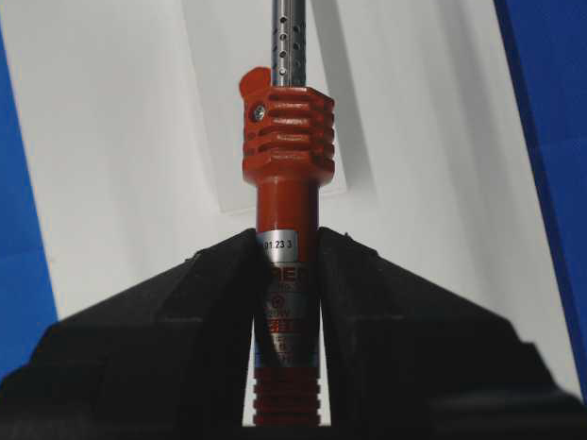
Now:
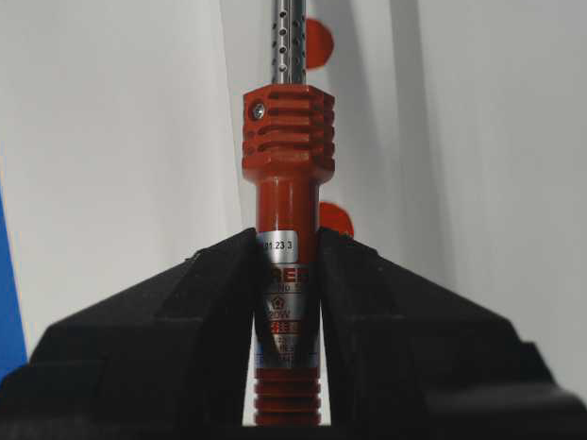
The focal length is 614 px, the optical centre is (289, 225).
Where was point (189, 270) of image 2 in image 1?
on the gripper
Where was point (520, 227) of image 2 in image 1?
[422, 85]
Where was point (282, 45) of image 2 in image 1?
moved
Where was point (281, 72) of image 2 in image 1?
moved
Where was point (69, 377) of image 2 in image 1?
on the gripper
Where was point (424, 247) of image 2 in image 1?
[348, 109]
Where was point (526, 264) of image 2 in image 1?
[431, 114]
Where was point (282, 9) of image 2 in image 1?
moved
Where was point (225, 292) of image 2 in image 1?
on the gripper
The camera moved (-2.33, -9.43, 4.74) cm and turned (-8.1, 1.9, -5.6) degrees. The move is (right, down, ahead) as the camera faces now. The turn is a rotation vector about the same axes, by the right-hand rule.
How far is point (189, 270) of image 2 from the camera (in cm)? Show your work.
Same point in image 1: it moves with the camera, so can't triangulate
Estimated depth ≈ 11.4 cm
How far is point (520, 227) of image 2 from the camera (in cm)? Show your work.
Same point in image 1: (422, 85)
Lens distortion: small
Corrected for the turn = (422, 85) rotated by (8.1, -1.9, 5.6) degrees = (424, 5)
Shift in y = 5 − 227 = -222 px
Pixels from centre = 5 − 225 = -220 px
Depth = (focal length × move down − pixels from centre × move ahead) / shift = (614 × (-9.43) − (-220) × 4.74) / (-222) = (-5790.02 − (-1042.8)) / (-222) = -4747.22 / (-222) = 21.4 cm
